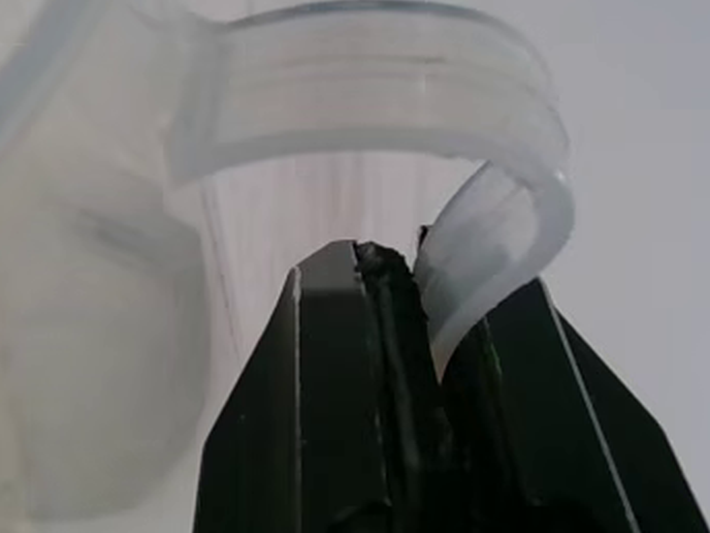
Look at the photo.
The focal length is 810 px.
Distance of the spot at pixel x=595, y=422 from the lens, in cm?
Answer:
6.4 centimetres.
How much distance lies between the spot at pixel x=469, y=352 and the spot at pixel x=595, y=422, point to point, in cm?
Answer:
1.2 centimetres.
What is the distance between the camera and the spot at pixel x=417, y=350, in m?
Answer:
0.071 metres.
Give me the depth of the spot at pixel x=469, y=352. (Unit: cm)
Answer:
7.0 centimetres.
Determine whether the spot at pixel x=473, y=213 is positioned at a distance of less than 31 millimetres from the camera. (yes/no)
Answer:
No.
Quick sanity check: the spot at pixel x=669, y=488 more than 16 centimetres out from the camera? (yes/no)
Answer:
No.
